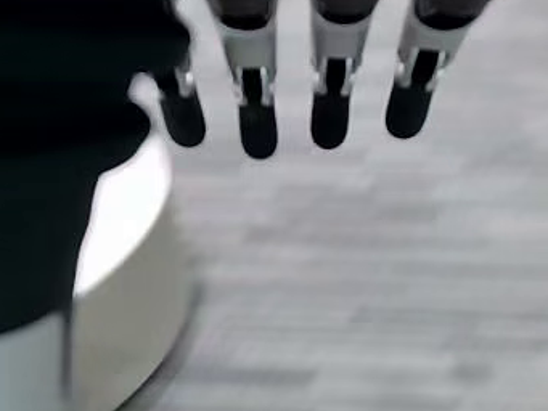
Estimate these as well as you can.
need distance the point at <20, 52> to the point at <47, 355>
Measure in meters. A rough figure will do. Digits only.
0.04
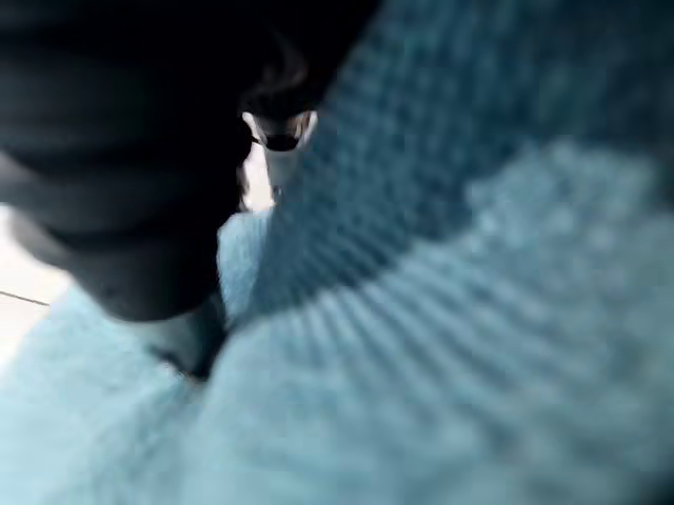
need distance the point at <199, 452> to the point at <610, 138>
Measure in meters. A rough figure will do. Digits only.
0.08
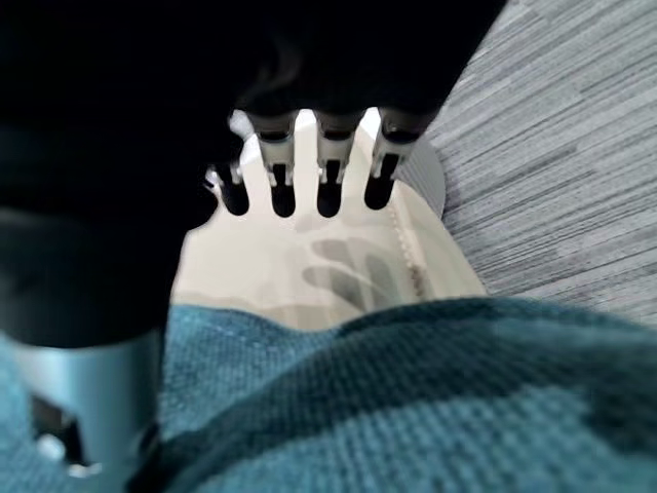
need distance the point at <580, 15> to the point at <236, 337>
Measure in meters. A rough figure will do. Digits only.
0.96
